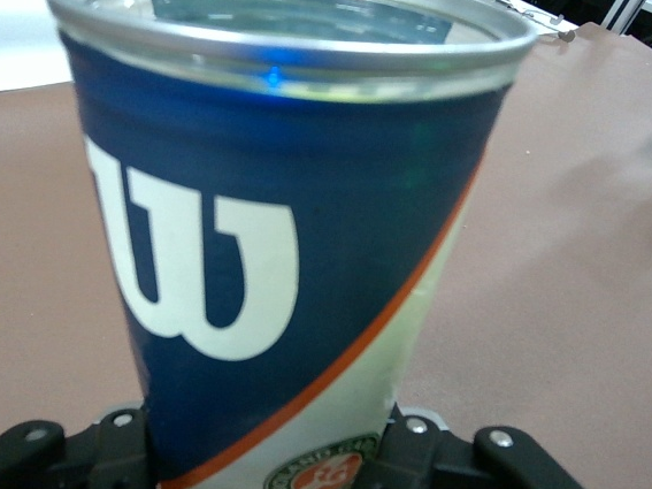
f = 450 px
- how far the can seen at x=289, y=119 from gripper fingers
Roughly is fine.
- 5 inches
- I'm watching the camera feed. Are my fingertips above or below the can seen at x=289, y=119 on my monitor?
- below
